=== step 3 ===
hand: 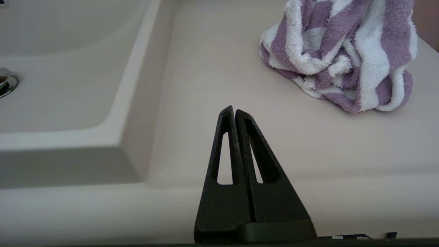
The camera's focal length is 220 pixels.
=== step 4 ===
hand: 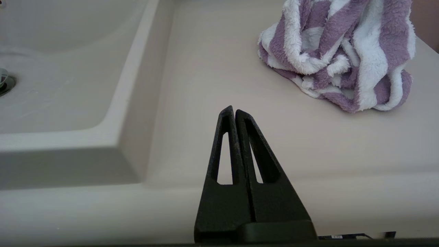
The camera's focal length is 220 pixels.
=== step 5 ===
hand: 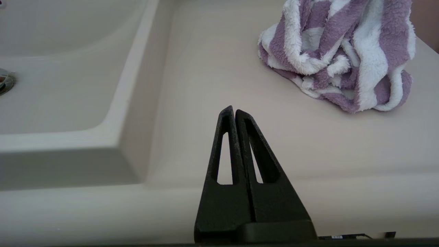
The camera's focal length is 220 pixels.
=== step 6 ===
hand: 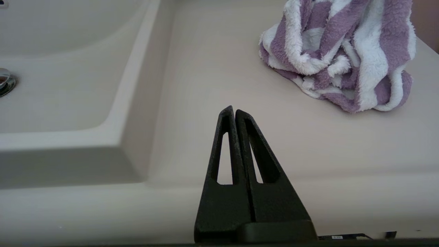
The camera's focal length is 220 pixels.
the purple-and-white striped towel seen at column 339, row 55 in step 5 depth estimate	216 millimetres.
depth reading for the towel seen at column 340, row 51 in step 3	220 millimetres.
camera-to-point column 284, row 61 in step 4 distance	242 millimetres.
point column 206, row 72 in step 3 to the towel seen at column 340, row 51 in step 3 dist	152 millimetres.
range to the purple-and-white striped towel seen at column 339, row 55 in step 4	214 millimetres.
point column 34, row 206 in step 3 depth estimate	177 millimetres.
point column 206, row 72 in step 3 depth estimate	282 millimetres.
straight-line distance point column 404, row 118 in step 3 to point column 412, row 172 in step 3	63 millimetres.
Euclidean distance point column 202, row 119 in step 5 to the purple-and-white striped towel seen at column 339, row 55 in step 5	152 millimetres.
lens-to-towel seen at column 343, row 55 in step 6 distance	219 millimetres.
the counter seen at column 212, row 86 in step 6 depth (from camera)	267 millimetres.
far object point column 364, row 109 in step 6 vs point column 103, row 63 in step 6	Point column 103, row 63 in step 6.
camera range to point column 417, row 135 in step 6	210 millimetres.
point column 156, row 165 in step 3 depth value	204 millimetres.
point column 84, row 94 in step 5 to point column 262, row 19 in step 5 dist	291 millimetres.
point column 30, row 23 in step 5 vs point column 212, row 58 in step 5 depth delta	57 millimetres.
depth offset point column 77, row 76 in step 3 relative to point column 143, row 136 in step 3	133 millimetres.
